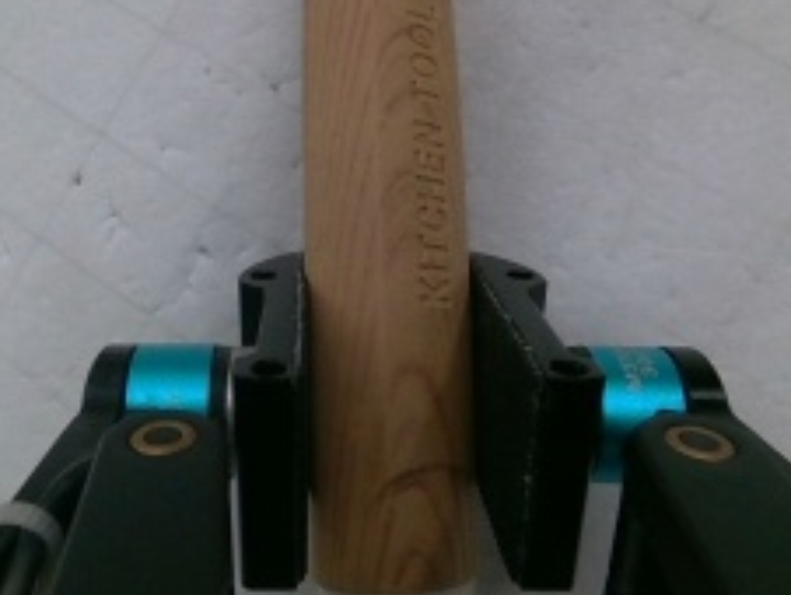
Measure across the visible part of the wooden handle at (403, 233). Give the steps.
Real size ≈ 1.8 cm
Edges: (305, 236), (462, 232)
Apparent size = √((462 - 305)² + (236 - 232)²) = 157 px
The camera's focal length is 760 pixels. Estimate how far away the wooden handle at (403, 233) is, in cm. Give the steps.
Distance from the camera = focal length × real size / apparent size = 760 × 1.8 / 157 = 8.7 cm
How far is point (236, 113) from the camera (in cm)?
12.0
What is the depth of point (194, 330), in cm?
12.0
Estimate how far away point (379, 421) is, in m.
0.081
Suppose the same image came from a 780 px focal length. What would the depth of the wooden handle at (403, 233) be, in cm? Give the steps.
Distance from the camera = focal length × real size / apparent size = 780 × 1.8 / 157 = 8.9 cm
